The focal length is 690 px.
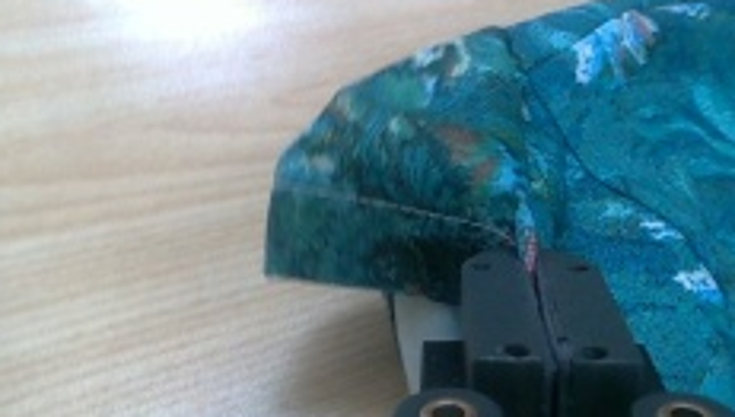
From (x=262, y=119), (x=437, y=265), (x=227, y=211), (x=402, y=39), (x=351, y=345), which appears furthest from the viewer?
(x=402, y=39)

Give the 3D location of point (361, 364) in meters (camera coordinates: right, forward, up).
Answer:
(-0.001, 0.154, -0.035)

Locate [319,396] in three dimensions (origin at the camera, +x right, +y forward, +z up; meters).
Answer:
(-0.010, 0.149, -0.041)

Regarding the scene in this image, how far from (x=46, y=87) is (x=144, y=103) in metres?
0.025

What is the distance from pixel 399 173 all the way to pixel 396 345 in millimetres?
50

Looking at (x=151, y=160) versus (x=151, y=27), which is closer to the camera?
(x=151, y=160)

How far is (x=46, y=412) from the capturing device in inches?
5.68

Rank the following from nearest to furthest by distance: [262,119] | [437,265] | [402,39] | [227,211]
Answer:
[437,265] < [227,211] < [262,119] < [402,39]

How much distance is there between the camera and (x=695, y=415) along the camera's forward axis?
0.069 meters

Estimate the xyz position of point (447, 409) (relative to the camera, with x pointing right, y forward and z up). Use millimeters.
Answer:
(9, 74, -22)

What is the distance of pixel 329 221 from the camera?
0.133 metres

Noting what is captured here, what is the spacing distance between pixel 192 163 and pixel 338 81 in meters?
0.050

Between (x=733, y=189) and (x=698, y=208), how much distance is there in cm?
1.6

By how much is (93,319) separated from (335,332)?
5.2 centimetres

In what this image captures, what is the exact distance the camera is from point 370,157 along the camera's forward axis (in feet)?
0.419

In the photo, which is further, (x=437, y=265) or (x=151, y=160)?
(x=151, y=160)

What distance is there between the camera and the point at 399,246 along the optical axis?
129 millimetres

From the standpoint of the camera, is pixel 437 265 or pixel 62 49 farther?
pixel 62 49

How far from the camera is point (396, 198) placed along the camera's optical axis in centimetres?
12.6

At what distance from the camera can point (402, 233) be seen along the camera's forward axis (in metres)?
0.128

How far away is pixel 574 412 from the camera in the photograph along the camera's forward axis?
0.077 m

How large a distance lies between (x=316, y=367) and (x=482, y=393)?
0.259 feet

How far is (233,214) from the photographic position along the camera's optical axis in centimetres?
17.7
